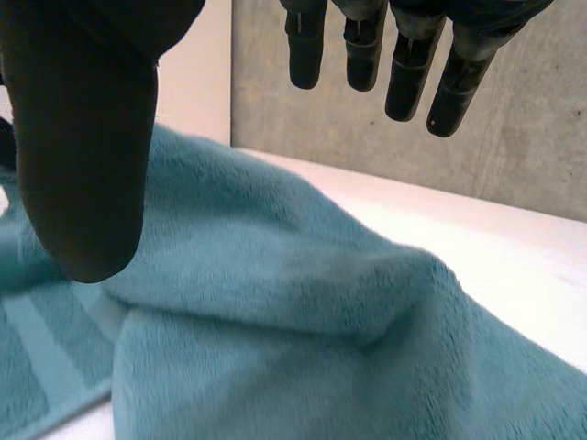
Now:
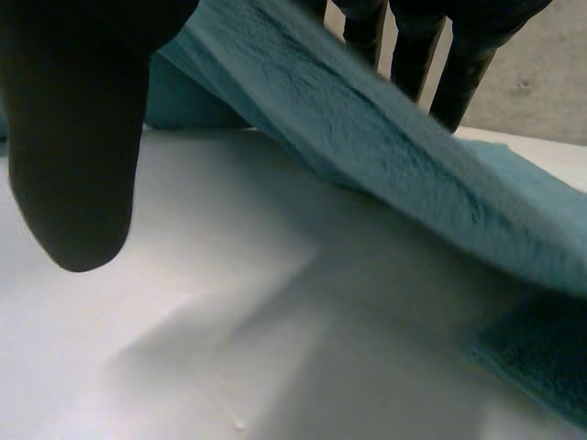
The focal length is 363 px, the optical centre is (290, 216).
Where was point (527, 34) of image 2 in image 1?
out of view
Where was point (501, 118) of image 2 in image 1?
out of view
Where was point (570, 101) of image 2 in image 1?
out of view
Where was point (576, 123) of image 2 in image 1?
out of view
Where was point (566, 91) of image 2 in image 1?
out of view
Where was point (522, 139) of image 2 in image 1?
out of view
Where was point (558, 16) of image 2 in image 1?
out of view
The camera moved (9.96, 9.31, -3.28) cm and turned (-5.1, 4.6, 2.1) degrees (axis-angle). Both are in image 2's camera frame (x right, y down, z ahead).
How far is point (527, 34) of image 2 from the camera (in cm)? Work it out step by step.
Match in image 1: out of view, so can't triangulate
Estimated depth ≈ 51.8 cm
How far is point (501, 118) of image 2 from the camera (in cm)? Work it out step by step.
Match in image 1: out of view, so can't triangulate
Estimated depth ≈ 57.1 cm
